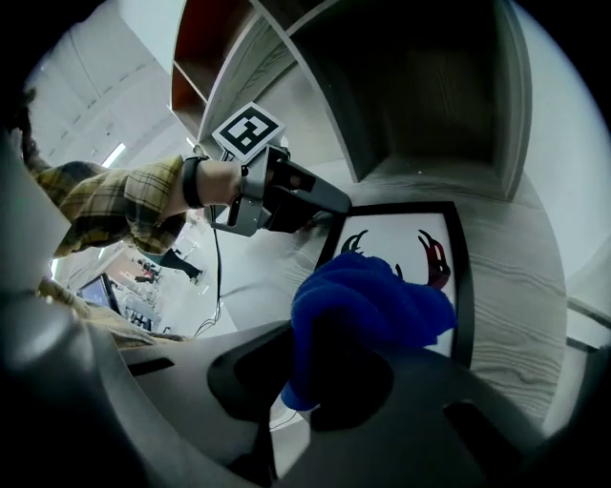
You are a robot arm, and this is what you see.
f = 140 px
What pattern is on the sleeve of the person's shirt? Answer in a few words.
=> A yellow and black plaid
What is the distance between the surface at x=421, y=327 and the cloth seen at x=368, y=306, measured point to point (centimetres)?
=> 4.9 cm
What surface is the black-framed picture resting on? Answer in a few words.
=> A grey wood-grain surface
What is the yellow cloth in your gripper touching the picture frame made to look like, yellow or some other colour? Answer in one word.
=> Blue
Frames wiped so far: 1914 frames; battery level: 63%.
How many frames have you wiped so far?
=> I have wiped 1914 frames so far.
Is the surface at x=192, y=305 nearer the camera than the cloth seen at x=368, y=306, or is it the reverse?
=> the cloth seen at x=368, y=306
